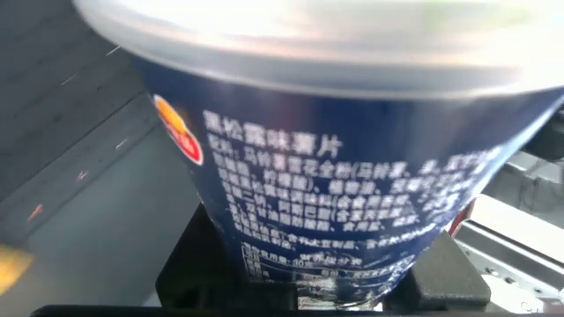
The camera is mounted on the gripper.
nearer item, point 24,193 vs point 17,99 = Point 17,99
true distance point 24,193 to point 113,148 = 3.7 inches
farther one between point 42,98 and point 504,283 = Point 504,283
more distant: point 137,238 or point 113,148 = Point 113,148
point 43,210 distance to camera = 12.0 inches
